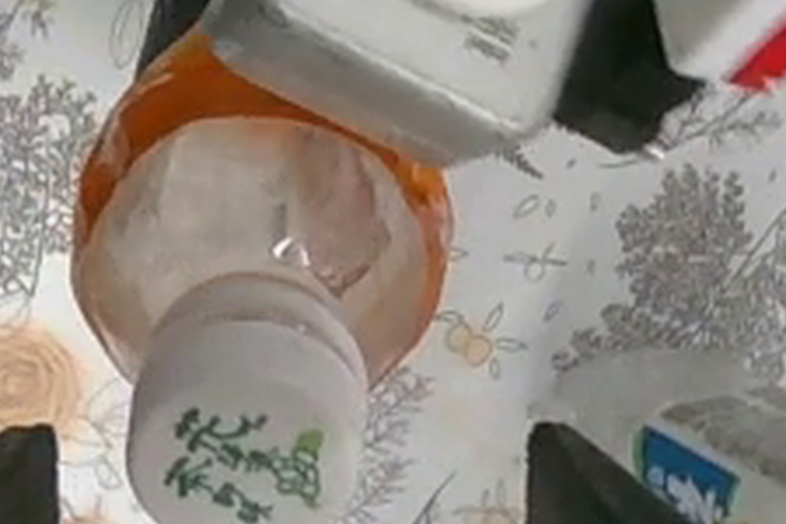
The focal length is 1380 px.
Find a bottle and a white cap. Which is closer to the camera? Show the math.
Bottle: pixel (256, 249), depth ≈ 19.2 cm
White cap: pixel (249, 403), depth ≈ 16.6 cm
Comparison: 16.6 < 19.2
Closer: white cap
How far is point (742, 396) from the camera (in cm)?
38.1
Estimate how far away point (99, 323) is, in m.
0.211
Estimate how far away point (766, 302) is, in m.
0.464
